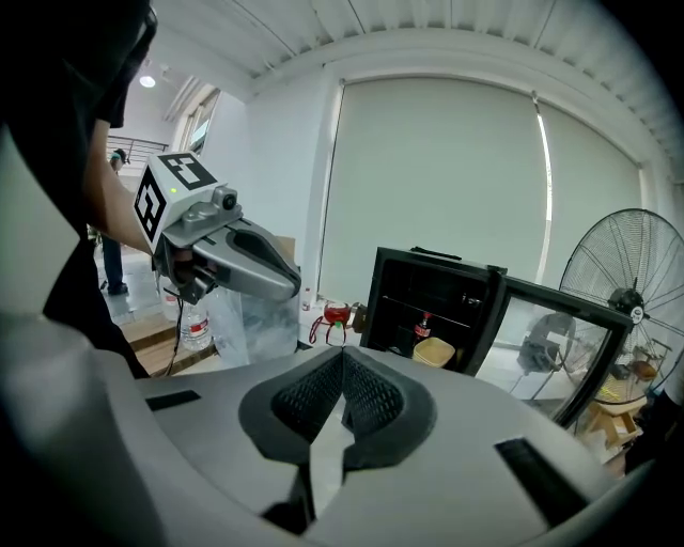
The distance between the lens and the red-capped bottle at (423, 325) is 59.8 cm.
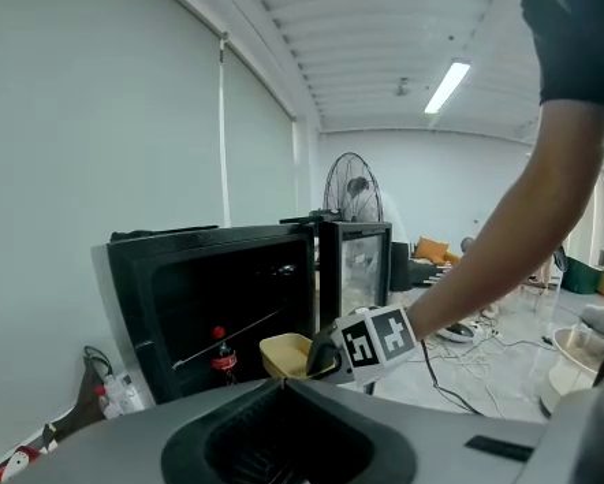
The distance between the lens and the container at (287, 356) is 41.0 cm.
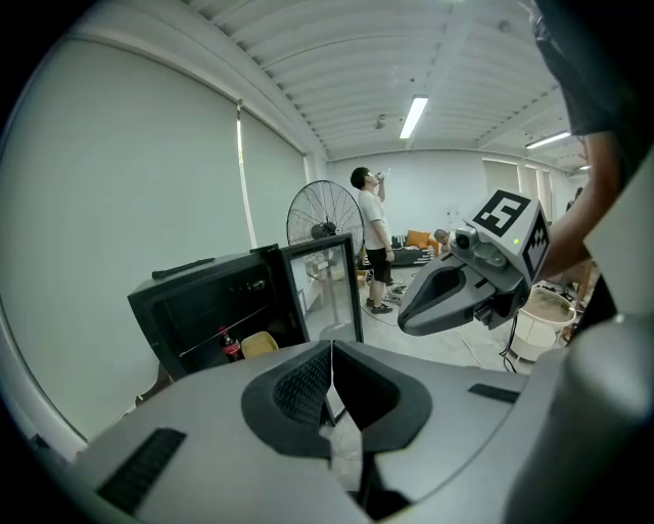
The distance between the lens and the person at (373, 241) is 152.2 cm.
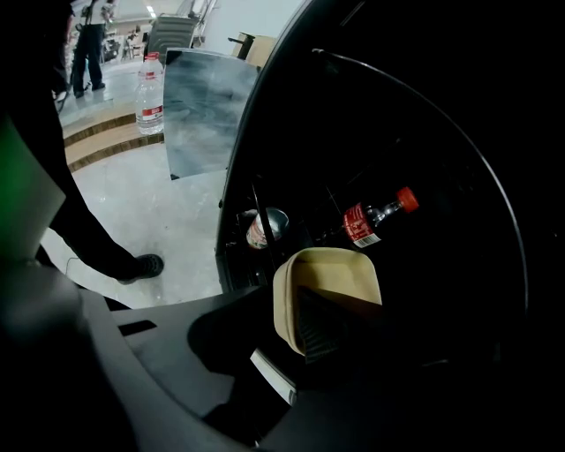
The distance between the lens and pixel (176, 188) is 80.5 cm.
